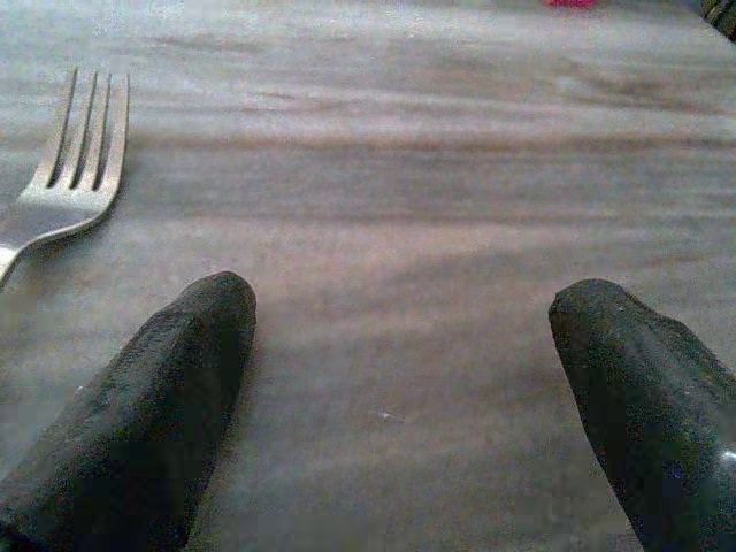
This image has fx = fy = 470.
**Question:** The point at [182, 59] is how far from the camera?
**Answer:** around 16.8 cm

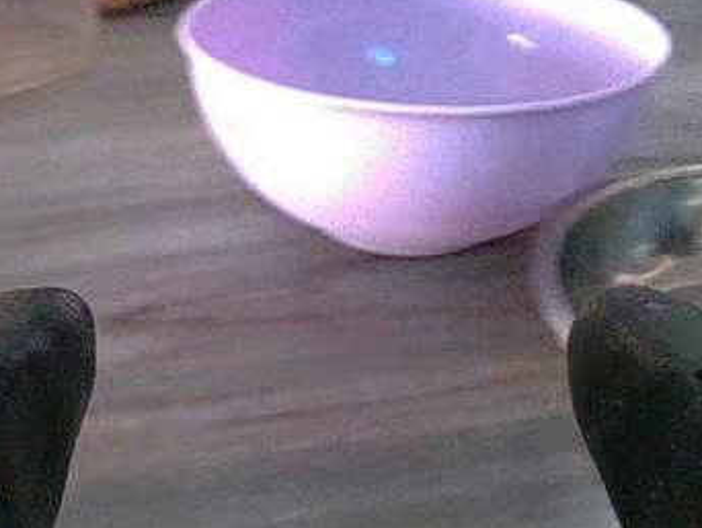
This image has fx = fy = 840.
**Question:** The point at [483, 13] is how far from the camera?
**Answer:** around 28.8 cm

